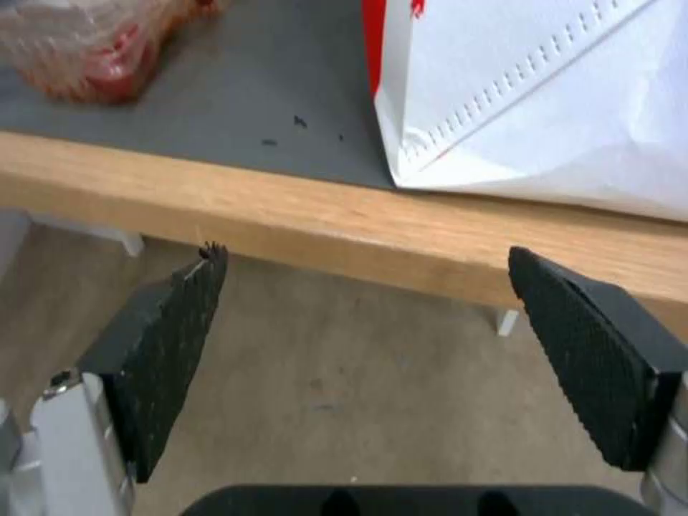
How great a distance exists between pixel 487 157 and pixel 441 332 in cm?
96.4

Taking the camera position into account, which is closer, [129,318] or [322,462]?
[129,318]

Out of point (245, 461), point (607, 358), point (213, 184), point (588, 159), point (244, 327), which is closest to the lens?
point (607, 358)

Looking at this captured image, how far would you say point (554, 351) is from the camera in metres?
0.099

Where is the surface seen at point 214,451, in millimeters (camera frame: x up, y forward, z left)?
(-354, 864, 327)

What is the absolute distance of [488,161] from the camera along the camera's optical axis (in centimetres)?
16.9

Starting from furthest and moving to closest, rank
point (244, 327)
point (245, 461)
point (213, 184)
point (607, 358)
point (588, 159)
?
point (244, 327) → point (245, 461) → point (213, 184) → point (588, 159) → point (607, 358)

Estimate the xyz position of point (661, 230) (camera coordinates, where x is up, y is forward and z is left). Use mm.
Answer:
(12, 170, -154)

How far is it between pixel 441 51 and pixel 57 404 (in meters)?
0.157

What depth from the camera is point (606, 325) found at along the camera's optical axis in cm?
8.1

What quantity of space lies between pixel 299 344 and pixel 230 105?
0.835m

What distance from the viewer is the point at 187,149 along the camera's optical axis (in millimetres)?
216

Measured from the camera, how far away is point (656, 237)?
6.61 inches

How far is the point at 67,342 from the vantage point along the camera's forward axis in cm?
101.1

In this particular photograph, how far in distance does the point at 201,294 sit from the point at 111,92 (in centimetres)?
19.7

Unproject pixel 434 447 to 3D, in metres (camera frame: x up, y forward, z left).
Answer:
(-0.360, 0.901, -0.227)

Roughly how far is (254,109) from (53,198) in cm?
12.7

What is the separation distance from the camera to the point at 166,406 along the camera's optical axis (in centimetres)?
8.5

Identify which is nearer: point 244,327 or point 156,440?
point 156,440

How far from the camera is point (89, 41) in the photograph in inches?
8.66

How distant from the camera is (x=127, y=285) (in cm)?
113.1

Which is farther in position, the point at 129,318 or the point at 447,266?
the point at 447,266

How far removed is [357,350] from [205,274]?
3.117 ft
